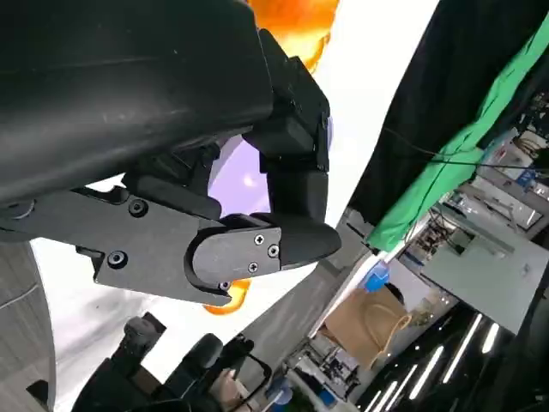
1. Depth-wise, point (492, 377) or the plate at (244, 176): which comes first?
The plate at (244, 176).
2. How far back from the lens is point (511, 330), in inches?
About 41.9in.
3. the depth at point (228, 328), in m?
About 0.665m.
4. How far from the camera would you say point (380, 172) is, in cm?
About 88.4cm.
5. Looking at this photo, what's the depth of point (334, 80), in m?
About 0.377m.
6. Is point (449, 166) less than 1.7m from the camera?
Yes.
